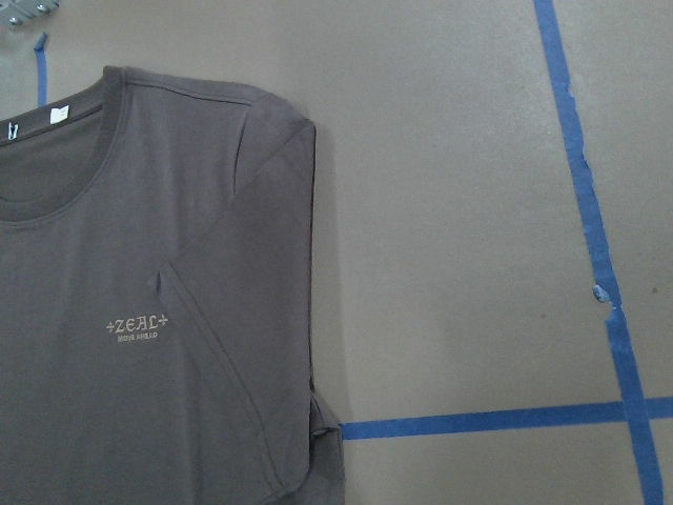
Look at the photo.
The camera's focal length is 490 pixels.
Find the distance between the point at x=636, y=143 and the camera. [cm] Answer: 26.3 centimetres.
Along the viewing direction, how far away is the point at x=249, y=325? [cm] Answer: Roughly 32.2 centimetres.
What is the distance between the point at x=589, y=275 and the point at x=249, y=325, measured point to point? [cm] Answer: Roughly 20.6 centimetres.
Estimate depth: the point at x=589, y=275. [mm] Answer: Its depth is about 261 millimetres.
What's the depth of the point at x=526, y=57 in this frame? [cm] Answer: That's 29.0 centimetres.
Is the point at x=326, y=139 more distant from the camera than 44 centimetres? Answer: nope
